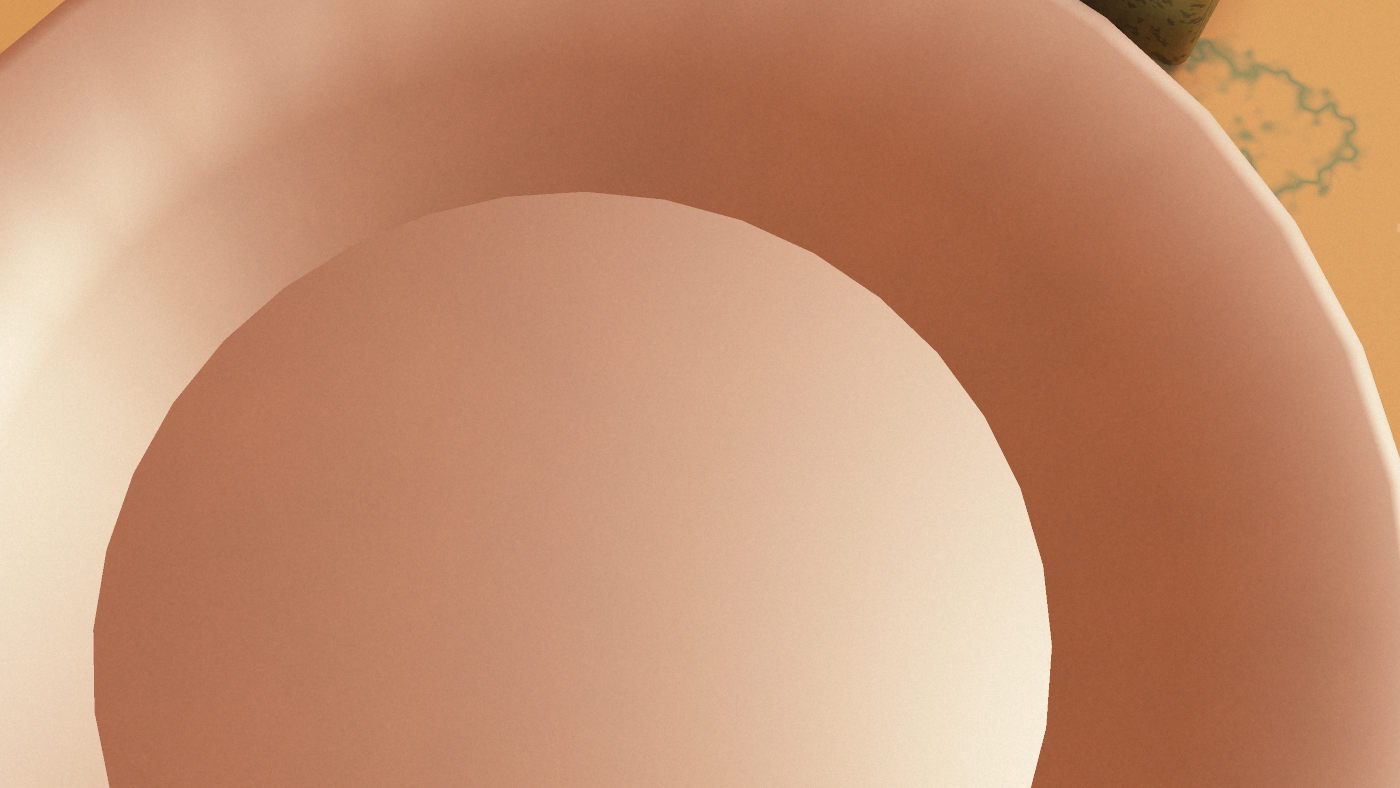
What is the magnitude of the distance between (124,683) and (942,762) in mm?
123

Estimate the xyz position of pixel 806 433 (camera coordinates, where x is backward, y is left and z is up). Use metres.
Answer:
(-0.500, -0.016, -0.006)

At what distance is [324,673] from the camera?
488 mm

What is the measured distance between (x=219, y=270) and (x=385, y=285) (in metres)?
0.026

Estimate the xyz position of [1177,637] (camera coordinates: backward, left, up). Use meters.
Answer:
(-0.485, -0.071, -0.036)

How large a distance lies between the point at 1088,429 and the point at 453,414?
0.320 feet

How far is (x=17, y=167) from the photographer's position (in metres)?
0.499

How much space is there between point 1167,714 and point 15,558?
174 millimetres

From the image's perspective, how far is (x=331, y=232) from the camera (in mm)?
509

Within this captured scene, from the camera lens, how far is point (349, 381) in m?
0.502

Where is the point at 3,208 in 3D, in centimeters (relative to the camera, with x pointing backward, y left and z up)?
(-49.7, 10.7, 2.8)

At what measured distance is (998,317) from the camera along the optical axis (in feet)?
1.650

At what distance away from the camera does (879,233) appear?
1.666ft

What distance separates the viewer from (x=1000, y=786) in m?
0.484

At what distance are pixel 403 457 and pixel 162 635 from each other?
1.78 inches

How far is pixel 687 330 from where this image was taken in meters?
0.505

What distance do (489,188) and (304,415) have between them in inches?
1.83

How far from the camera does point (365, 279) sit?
50.7cm
